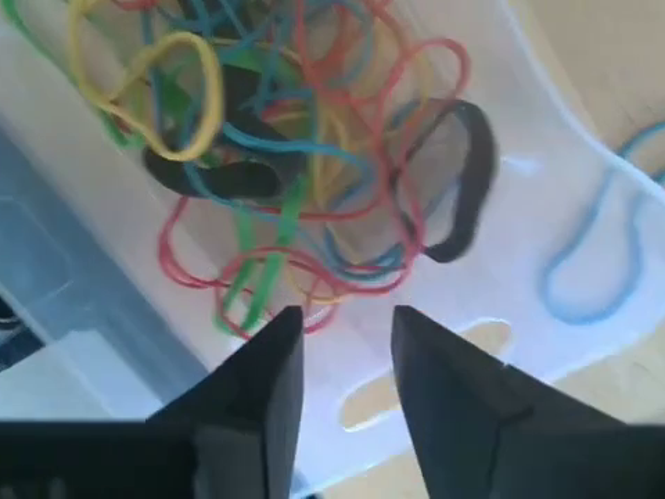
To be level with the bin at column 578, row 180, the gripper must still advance 0.067m.
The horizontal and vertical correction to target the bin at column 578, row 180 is 0.091m right and 0.022m up.
